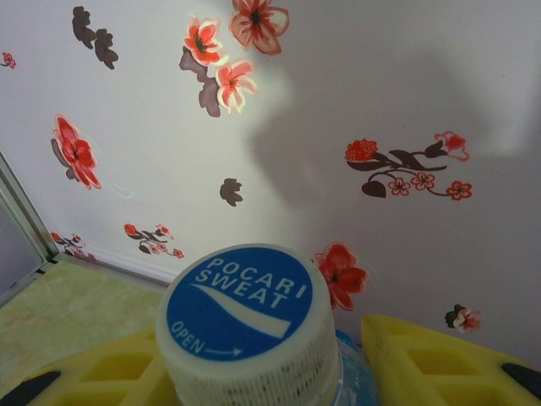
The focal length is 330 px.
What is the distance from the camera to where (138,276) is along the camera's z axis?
60.8 cm

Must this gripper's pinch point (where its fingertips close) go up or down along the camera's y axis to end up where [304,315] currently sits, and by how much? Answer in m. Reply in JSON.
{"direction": "up", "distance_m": 0.017}

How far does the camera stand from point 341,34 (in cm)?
27.3

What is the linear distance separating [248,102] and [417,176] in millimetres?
184

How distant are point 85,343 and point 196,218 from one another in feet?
0.864

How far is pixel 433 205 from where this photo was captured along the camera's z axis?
1.069ft

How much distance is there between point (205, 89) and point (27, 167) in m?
0.419

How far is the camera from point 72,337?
0.510 meters

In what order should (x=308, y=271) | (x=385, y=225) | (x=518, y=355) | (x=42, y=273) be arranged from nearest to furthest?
(x=308, y=271), (x=385, y=225), (x=518, y=355), (x=42, y=273)

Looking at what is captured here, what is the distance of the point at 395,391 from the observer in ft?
0.211

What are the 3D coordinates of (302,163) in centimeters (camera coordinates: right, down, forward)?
(3.2, -4.3, 35.7)

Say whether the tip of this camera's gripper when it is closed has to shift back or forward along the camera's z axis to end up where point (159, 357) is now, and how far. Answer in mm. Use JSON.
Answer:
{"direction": "back", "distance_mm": 25}

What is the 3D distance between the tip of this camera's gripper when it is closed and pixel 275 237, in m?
0.341

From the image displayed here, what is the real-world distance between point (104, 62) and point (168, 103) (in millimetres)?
91

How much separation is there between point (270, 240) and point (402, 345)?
37.1cm

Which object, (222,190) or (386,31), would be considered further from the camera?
(222,190)

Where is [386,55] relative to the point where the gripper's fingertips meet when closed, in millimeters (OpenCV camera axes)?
(92, -158, 176)

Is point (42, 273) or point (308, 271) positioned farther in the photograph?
point (42, 273)

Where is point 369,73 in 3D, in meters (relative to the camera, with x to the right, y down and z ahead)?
(0.083, -0.112, 0.281)

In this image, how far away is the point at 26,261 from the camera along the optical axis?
67.3 centimetres

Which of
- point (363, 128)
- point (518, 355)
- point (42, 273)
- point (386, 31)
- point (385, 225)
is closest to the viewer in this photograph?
point (386, 31)

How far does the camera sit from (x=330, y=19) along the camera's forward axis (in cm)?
27.0

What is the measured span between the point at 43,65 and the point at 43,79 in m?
0.022

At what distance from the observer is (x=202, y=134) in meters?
0.386

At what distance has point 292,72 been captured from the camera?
306mm

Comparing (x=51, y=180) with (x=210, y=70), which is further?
(x=51, y=180)

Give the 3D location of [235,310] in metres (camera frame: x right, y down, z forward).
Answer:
(-0.007, 0.020, 0.061)
